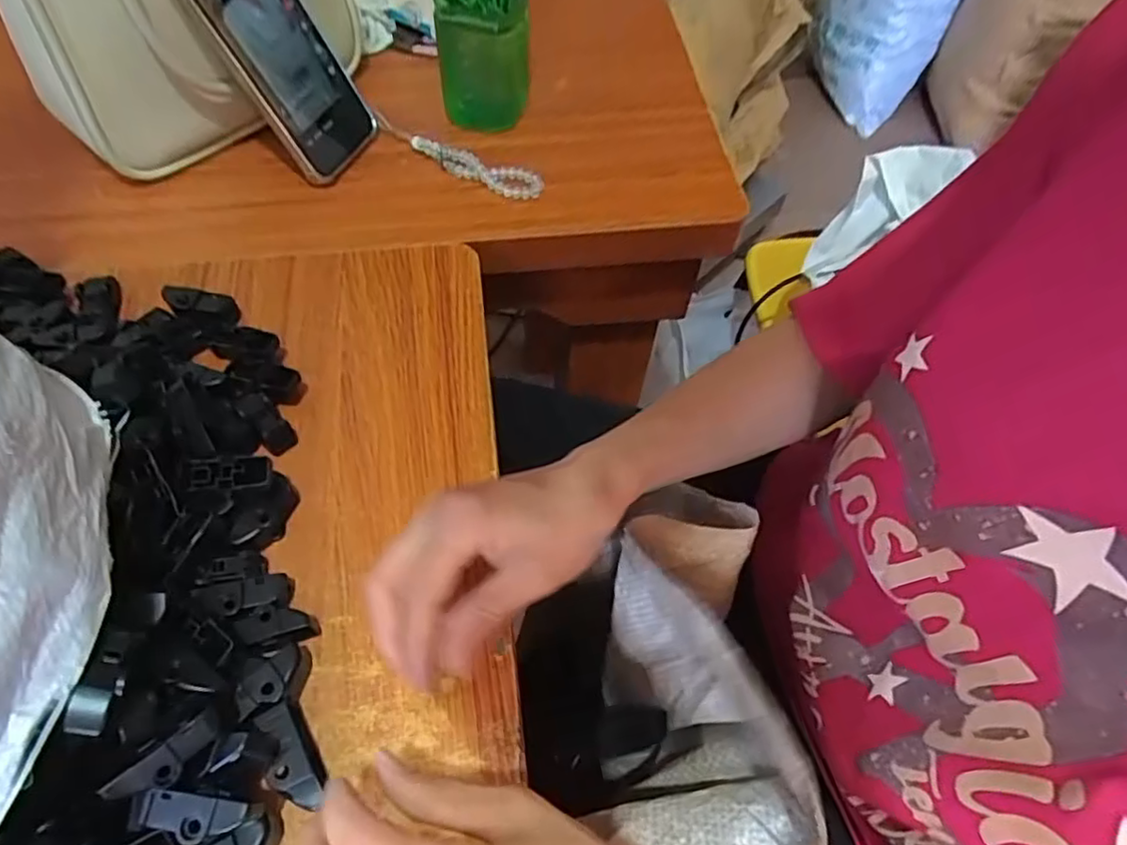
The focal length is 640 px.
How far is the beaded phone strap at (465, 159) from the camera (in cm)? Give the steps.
Edges: (377, 125), (544, 188)
Real size ≈ 13.7 cm
Size in the image = √((544 - 377)² + (188 - 125)²) = 178 px
Distance = focal length · real size / size in the image = 640 · 13.7 / 178 = 49.3 cm
